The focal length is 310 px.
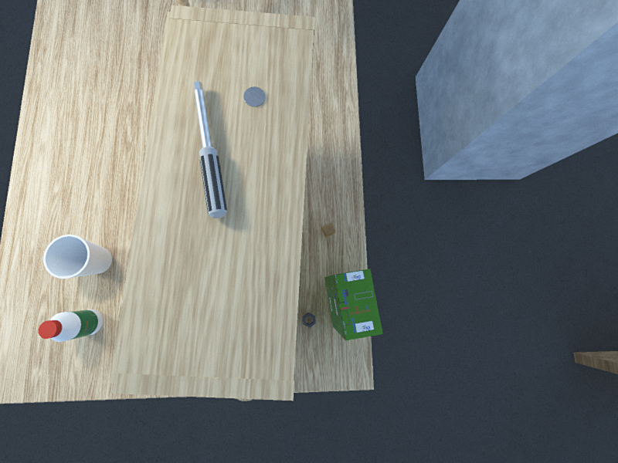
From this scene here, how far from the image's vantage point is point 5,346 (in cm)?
61.8

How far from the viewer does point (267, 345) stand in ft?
0.930

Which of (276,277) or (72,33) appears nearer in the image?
(276,277)

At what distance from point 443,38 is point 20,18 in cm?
210.8

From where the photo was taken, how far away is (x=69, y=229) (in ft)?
2.174

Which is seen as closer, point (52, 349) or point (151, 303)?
point (151, 303)

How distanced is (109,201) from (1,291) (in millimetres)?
275

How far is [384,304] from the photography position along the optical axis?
56.17 inches

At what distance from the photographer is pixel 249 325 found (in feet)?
0.938

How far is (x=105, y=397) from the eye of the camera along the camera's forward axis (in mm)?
609

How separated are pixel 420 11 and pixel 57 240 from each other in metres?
2.008

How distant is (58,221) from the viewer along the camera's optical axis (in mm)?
665

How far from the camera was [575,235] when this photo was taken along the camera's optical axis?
60.06 inches

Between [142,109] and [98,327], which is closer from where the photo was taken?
[98,327]

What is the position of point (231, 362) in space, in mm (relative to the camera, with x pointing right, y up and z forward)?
(-70, -119, 280)

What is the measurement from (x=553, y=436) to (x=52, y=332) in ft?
6.160

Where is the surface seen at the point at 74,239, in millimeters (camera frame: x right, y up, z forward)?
(-448, -15, 589)
